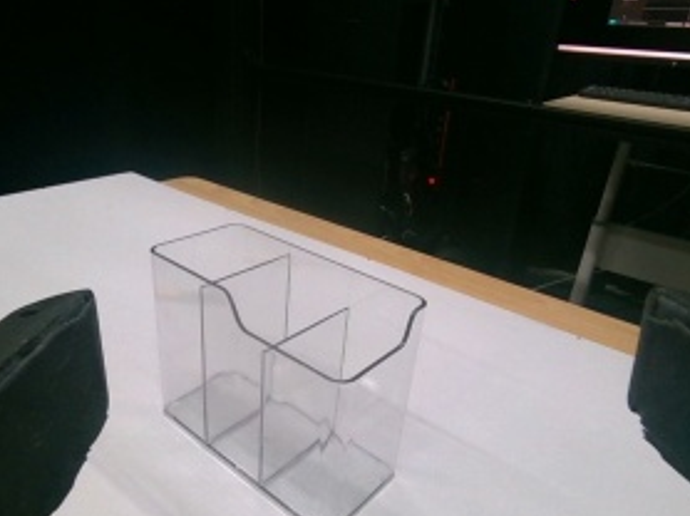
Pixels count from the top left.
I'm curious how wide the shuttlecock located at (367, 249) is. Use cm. Not visible.
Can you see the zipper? No.
